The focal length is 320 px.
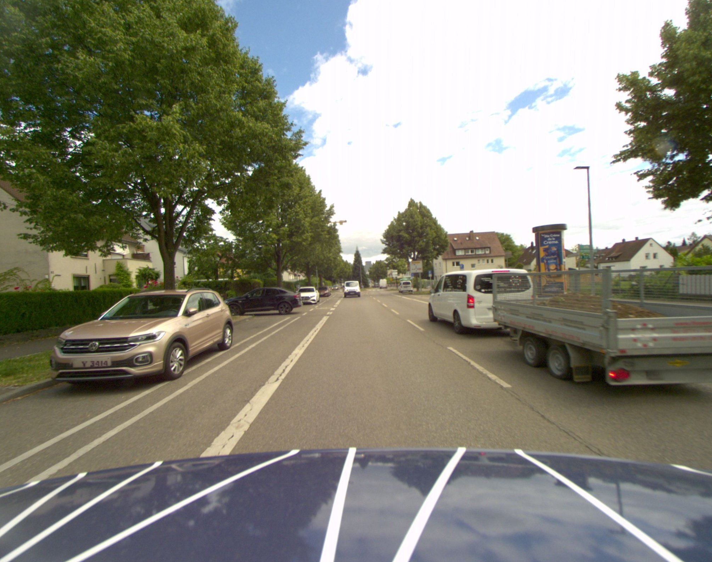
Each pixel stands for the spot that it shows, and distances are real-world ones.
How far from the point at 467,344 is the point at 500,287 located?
203cm

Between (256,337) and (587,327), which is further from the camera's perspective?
(256,337)

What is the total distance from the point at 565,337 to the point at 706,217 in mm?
9207

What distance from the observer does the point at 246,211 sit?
43.8 ft

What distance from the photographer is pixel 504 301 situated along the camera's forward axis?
279 inches

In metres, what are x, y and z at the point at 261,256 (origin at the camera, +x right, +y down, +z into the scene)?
(-8.23, -2.13, 28.11)

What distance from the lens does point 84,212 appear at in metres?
8.25

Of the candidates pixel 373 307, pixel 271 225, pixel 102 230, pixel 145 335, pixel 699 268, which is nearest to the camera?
pixel 145 335

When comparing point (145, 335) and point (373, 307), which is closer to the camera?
point (145, 335)

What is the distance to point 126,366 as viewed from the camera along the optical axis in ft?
15.6

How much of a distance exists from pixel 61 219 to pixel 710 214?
17.4 metres

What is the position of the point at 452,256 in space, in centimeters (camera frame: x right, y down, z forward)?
(2218, -566, 7482)

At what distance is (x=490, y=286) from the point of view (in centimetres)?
727

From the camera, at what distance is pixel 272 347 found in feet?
29.3

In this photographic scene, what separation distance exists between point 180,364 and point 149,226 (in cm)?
1008

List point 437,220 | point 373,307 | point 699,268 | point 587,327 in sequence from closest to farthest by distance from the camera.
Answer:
point 587,327 → point 699,268 → point 373,307 → point 437,220

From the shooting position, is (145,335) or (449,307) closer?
(145,335)

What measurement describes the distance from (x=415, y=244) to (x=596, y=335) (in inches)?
1536

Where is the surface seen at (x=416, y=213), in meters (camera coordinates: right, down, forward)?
(7.75, -8.65, 41.91)

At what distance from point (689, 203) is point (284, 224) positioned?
79.4ft

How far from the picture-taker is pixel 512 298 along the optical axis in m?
7.07

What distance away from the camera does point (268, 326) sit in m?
13.5

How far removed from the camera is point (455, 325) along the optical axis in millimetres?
9536
